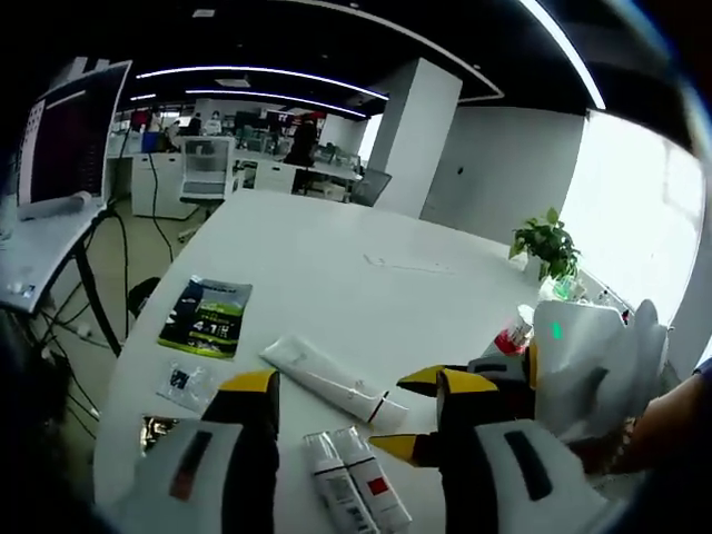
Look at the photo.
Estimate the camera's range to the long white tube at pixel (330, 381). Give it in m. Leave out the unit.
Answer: 0.241
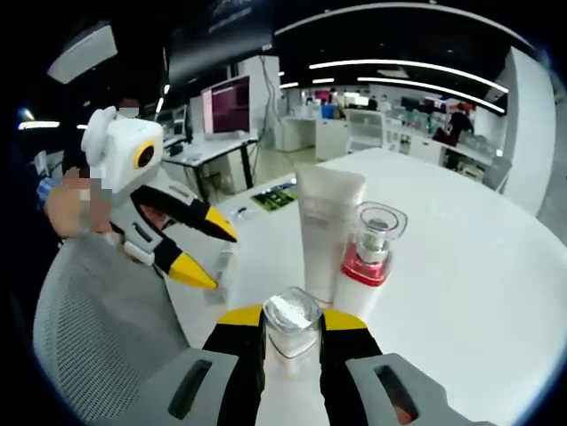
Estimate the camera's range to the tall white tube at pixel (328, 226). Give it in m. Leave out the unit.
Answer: 0.153
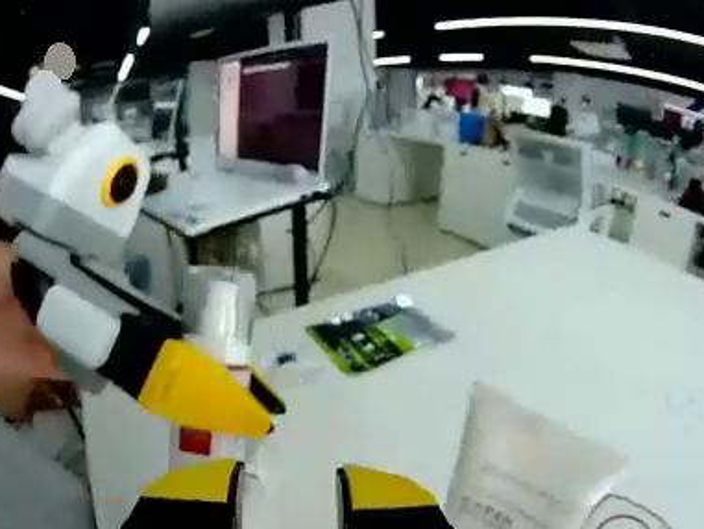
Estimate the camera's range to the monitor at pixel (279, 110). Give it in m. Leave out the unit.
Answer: 0.652
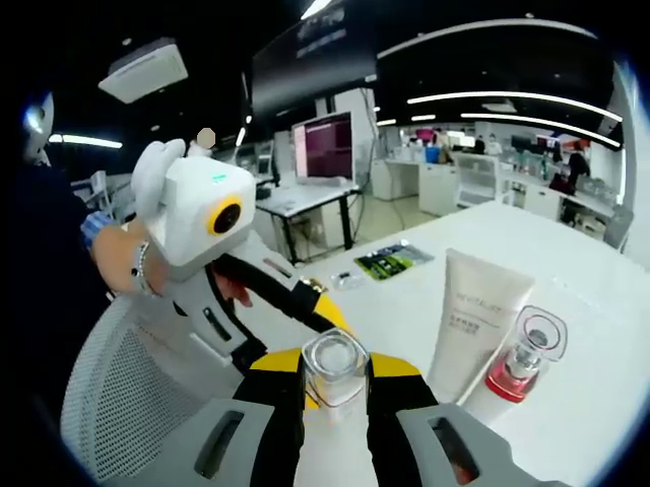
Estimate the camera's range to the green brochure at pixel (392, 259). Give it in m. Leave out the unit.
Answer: 0.490
